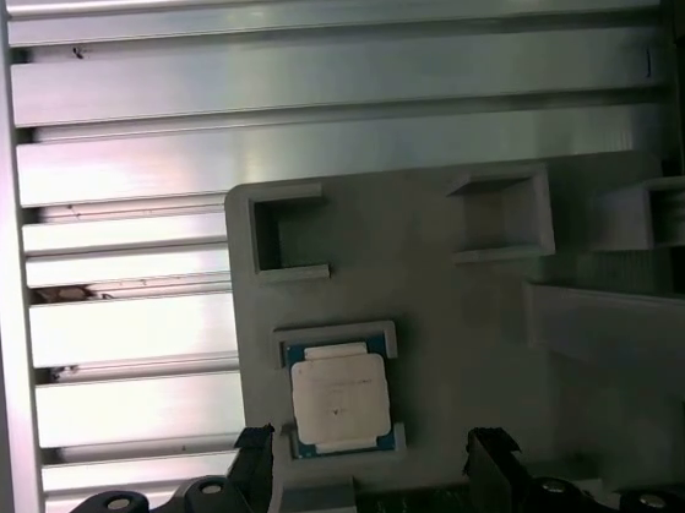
[request] Would you say the grey plastic tray seen at (466, 311) or point (229, 509) is farther from the camera?
[A] point (229, 509) [B] the grey plastic tray seen at (466, 311)
[reply] B
[request] Please compute the straight-line distance between the cpu seen at (338, 399) and the grey plastic tray seen at (466, 311).
[A] 0.04 m [B] 0.27 m [C] 0.14 m [D] 0.07 m
[reply] D
[request] Range to the cpu seen at (338, 399)?
[A] 0.22 m [B] 0.11 m [C] 0.16 m [D] 0.31 m
[reply] A
